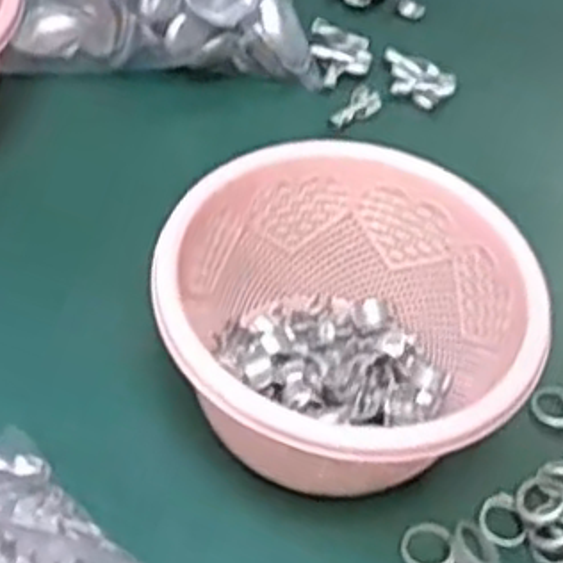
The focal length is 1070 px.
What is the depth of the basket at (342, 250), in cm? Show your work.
Opposite edges: (152, 317), (552, 317)
Real size ≈ 17.0 cm
Apparent size = 552 - 152 = 400 px
Depth = focal length * real size / apparent size = 1070 * 17.0 / 400 = 45.5 cm
